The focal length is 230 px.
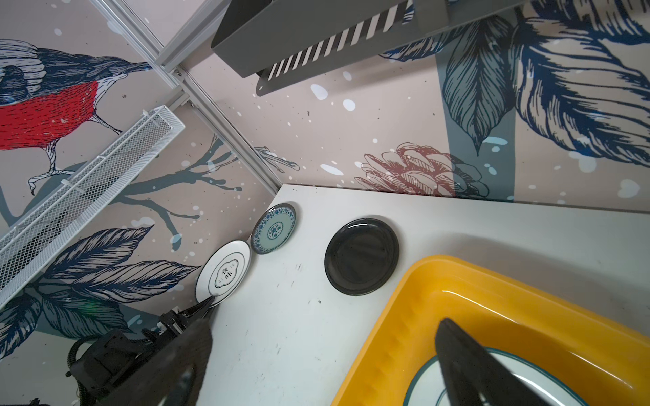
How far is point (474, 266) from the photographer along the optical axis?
281 millimetres

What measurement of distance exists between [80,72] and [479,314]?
0.80 metres

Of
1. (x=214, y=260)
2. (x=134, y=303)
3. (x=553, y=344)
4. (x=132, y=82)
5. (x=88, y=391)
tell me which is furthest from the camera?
(x=214, y=260)

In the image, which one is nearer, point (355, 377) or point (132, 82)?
point (355, 377)

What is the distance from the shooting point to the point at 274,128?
0.57 meters

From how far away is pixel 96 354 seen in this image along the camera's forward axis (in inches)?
14.96

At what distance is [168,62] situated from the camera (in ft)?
1.62

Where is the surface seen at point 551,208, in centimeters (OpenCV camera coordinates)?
(34.3, 1.1, 34.0)

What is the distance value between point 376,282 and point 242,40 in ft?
1.18

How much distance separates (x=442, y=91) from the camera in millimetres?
320

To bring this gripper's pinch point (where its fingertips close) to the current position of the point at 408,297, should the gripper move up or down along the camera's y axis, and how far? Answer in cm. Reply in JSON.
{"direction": "down", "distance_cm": 7.7}

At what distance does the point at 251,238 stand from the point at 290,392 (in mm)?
370

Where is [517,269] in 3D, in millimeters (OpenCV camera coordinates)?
(272, 89, 317)

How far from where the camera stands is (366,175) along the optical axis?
0.54m

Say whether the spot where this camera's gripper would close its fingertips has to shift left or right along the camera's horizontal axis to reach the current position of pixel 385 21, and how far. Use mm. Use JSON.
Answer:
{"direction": "right", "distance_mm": 40}

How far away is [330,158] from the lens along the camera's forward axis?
1.825 ft

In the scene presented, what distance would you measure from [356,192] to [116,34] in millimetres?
608

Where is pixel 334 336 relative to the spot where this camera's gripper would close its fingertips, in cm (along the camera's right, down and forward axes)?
(1.9, 16.6, 29.4)

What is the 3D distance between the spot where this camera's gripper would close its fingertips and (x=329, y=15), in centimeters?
16.9

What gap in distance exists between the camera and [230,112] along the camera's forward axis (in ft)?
1.99

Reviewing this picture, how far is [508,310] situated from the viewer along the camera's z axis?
283 mm

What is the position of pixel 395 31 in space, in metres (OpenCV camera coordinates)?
(0.046, -0.102, 0.146)

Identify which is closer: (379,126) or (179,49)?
(379,126)

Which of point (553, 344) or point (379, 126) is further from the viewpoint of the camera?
point (379, 126)

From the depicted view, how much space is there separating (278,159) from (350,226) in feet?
1.05

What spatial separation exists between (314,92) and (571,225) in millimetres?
442

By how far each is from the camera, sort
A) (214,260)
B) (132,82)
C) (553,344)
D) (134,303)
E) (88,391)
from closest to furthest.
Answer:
(553,344) → (88,391) → (132,82) → (134,303) → (214,260)
